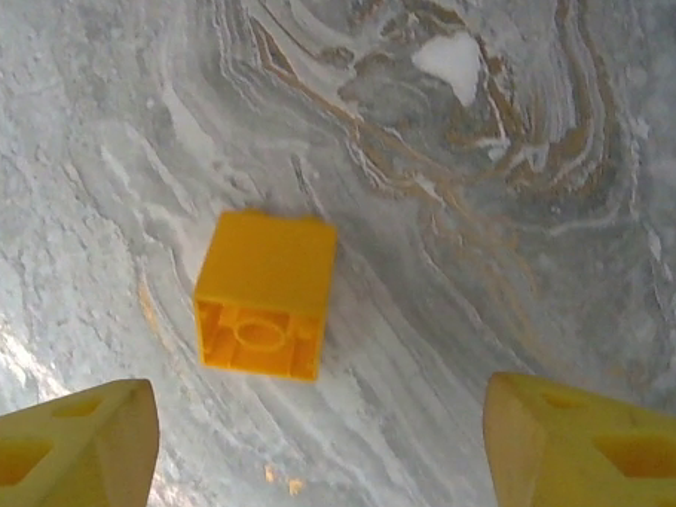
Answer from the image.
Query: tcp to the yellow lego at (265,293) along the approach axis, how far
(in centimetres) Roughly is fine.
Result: About 4 cm.
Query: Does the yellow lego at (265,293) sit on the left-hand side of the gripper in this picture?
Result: Yes.
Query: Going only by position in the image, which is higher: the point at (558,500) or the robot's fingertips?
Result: The robot's fingertips.
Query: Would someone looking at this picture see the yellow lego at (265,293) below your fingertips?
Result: No.
